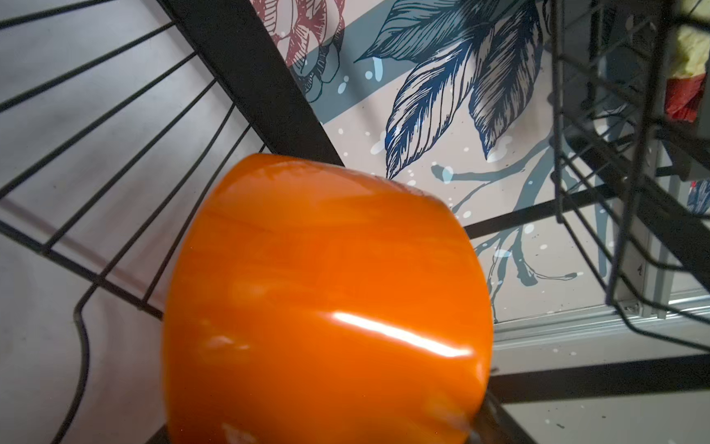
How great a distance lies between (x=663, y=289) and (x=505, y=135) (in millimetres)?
380

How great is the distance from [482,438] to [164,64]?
209mm

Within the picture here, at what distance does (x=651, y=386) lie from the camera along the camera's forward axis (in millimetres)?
116

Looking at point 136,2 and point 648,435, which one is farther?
point 648,435

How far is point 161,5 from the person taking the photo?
161 mm

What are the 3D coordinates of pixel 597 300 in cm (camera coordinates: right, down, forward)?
(48.8, 14.9, 58.5)

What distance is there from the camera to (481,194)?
1.606 feet

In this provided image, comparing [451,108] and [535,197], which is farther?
[535,197]

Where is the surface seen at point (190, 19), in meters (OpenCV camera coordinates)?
(-0.103, -0.119, 0.169)

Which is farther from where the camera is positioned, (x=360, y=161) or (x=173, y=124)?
(x=360, y=161)

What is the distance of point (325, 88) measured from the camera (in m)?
0.403

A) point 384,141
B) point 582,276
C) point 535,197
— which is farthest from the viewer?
point 582,276

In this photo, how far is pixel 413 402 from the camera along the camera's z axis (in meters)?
0.062

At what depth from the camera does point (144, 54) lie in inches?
5.52

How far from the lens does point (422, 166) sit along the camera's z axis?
1.538 ft

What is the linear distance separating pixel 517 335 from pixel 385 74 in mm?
587

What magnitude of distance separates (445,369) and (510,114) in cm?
44.0

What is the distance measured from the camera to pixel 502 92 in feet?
1.302

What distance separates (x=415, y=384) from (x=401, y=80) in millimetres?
403

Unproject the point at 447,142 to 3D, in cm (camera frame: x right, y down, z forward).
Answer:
(14.4, -11.7, 44.3)

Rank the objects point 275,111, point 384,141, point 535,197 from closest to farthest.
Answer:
1. point 275,111
2. point 384,141
3. point 535,197

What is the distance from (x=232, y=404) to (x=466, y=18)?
434 millimetres

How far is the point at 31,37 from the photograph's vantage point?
97 mm
